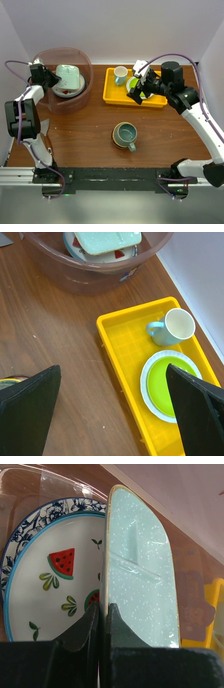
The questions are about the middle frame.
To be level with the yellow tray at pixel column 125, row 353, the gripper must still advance 221 mm.
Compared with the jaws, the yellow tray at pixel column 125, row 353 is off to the right.
